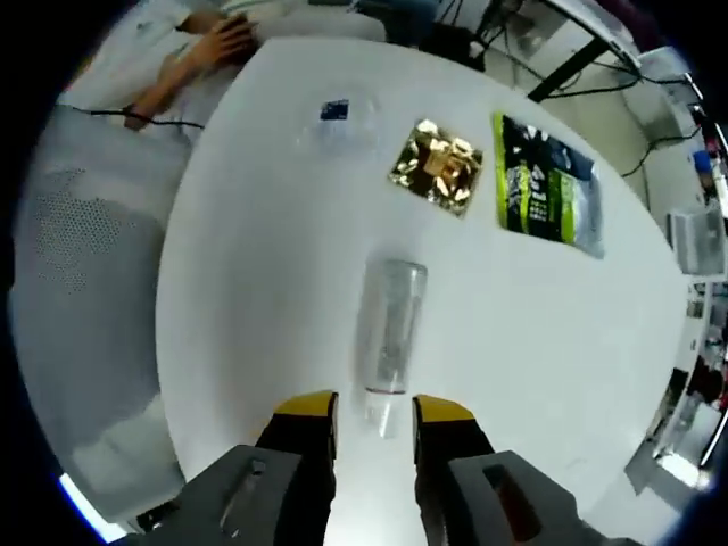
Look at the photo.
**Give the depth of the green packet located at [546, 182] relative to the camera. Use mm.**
171

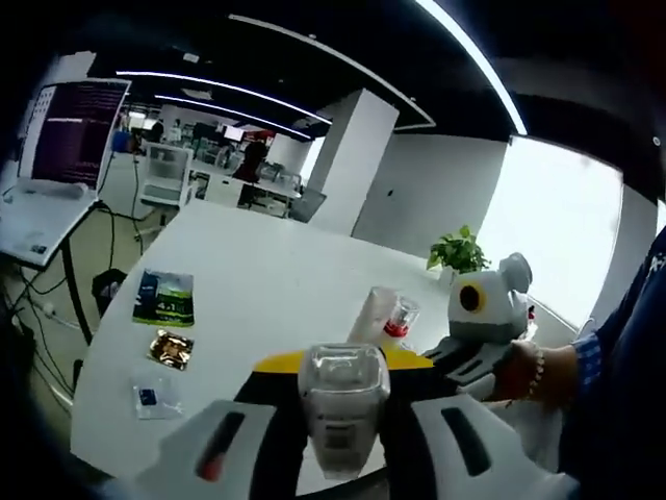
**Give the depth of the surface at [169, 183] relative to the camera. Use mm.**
1420

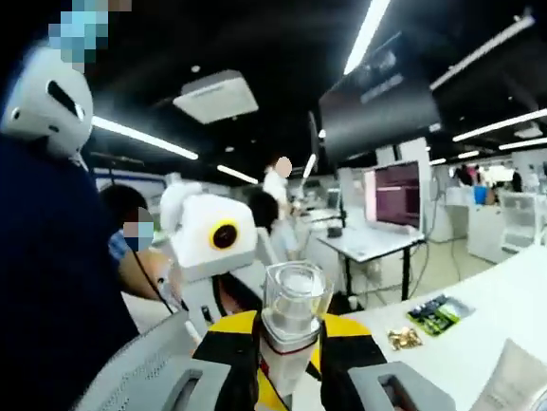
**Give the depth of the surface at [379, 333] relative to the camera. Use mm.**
306

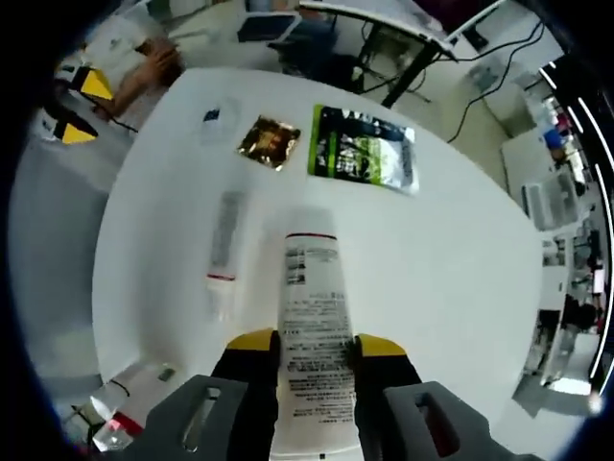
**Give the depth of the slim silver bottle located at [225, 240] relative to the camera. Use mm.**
175

